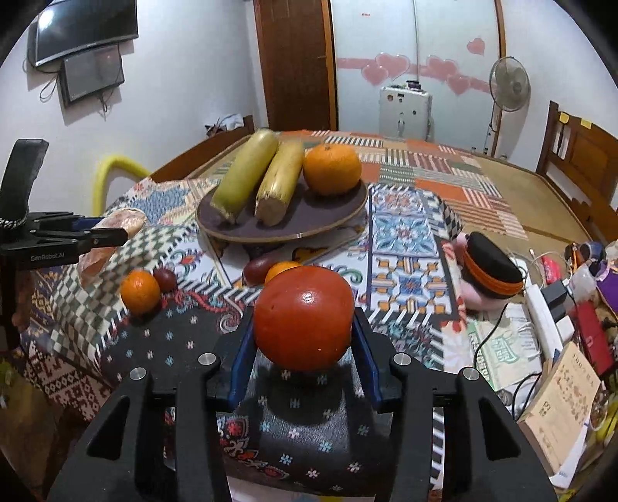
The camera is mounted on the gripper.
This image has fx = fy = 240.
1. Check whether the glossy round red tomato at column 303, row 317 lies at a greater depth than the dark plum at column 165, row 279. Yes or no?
No.
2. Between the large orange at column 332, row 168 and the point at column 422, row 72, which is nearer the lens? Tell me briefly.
The large orange at column 332, row 168, it seems.
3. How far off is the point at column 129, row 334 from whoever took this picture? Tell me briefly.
Roughly 15.5 cm from the viewpoint.
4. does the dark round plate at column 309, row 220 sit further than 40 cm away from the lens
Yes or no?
No.
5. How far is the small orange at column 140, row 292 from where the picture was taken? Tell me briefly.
Roughly 15.7 cm.
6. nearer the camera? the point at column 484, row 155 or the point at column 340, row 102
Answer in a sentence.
The point at column 484, row 155 sits closer.
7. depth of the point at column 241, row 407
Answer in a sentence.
The depth is 11.6 cm.
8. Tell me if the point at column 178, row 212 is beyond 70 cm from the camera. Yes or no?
No.
